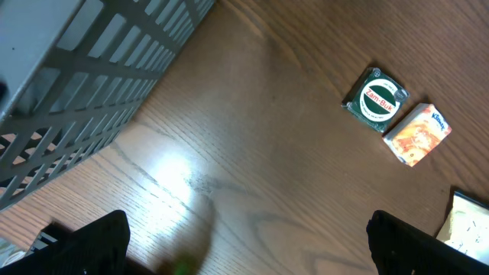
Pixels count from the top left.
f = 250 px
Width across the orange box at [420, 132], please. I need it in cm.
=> 8 centimeters
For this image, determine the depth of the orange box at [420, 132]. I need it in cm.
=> 33 centimeters
